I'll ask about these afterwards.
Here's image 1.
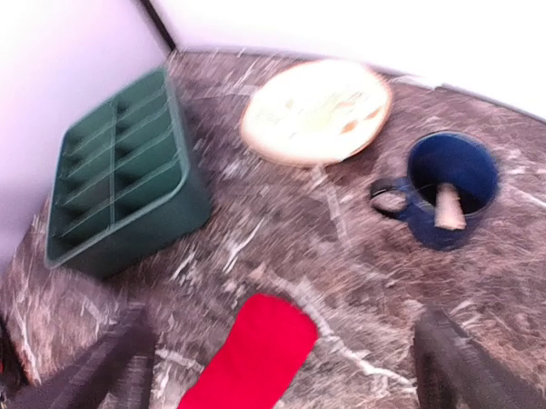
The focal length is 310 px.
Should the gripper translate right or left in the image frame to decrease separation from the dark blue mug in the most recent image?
Right.

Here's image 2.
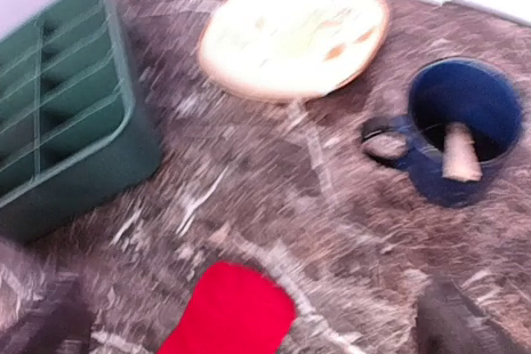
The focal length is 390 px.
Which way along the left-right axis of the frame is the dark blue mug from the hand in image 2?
Right.

